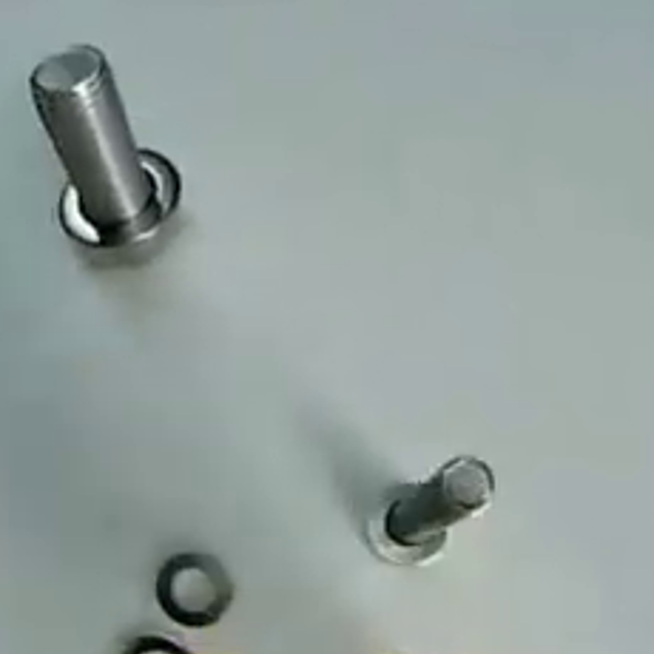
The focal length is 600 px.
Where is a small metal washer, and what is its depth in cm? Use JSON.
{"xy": [174, 564], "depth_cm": 14.5}
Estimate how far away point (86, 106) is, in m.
0.12
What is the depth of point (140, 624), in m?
0.14
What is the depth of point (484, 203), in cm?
17.8
